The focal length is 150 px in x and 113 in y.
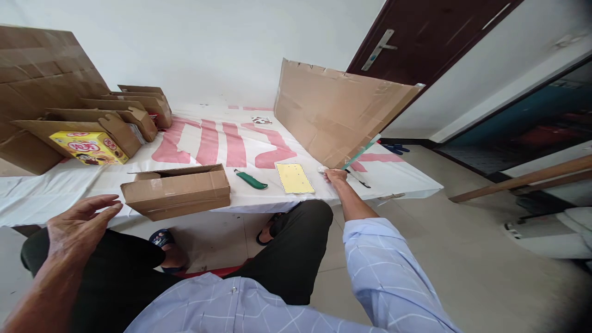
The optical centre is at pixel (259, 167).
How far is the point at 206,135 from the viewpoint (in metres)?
0.787

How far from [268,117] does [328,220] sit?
0.938 meters

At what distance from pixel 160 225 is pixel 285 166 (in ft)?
2.759

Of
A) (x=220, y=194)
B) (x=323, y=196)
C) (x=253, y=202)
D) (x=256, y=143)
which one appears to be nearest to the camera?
(x=220, y=194)

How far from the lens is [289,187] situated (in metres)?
0.546

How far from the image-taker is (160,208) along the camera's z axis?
0.355 metres

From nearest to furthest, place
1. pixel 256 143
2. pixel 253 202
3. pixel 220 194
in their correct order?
pixel 220 194 → pixel 253 202 → pixel 256 143

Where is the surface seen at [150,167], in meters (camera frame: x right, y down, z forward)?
(-0.413, 0.002, 0.553)

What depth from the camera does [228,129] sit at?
85.7cm

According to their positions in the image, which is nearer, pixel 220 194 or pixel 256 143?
pixel 220 194

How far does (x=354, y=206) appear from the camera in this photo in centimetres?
38.7

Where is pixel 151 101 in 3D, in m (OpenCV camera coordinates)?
(-0.495, -0.397, 0.667)

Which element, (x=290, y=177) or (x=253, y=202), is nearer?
(x=253, y=202)

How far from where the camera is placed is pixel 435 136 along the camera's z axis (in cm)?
193.1

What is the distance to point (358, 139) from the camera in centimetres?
50.1

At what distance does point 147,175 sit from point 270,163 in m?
0.435

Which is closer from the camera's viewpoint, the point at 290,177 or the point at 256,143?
the point at 290,177

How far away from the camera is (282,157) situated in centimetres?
69.3

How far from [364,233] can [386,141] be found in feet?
7.677

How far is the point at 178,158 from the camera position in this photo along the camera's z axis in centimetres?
61.4

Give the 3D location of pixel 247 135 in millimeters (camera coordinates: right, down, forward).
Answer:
(-66, -237, 817)

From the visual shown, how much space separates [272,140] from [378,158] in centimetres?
59.6

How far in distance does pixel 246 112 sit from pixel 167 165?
0.832 meters
